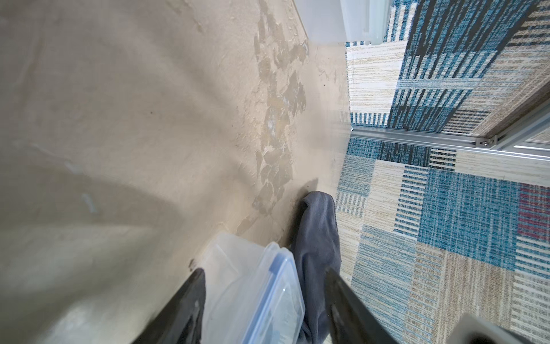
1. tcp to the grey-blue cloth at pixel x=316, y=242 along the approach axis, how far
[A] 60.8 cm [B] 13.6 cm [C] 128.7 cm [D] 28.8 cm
B
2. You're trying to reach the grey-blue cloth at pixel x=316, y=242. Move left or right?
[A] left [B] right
B
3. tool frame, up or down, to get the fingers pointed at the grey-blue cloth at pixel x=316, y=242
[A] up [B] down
B
